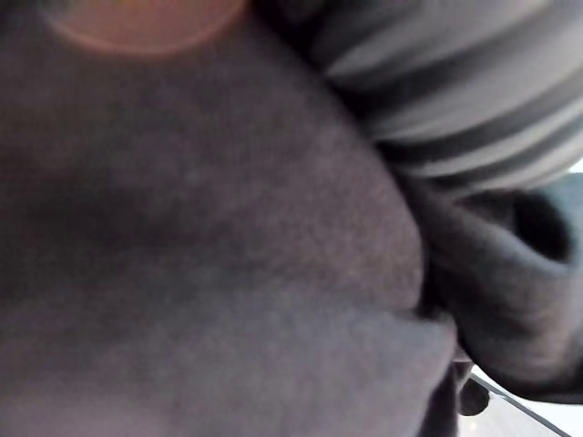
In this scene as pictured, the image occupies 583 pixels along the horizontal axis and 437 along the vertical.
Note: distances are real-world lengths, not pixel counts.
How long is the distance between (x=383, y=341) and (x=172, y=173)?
0.060m

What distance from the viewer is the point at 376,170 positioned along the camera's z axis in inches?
2.53

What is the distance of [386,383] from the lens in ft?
0.219

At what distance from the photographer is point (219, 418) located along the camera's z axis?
52 millimetres

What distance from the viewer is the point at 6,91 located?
1.60 inches

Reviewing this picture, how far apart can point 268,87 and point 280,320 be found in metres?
0.049

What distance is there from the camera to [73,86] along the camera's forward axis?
0.045 metres

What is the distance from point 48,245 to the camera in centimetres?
4.8

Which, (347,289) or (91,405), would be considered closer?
(91,405)

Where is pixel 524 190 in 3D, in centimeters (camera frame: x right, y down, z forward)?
(5.2, -0.9, 6.4)

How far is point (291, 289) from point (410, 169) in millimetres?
39

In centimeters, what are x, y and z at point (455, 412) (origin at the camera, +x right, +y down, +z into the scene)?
(4.4, 5.3, 7.9)

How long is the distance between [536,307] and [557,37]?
0.056 metres

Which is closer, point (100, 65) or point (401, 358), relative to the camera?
point (100, 65)

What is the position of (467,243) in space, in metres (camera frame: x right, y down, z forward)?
(0.040, 0.004, 0.066)

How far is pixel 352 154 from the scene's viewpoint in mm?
61

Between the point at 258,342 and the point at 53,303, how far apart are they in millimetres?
36

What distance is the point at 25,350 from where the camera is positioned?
4.1cm

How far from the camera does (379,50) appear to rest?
0.050m
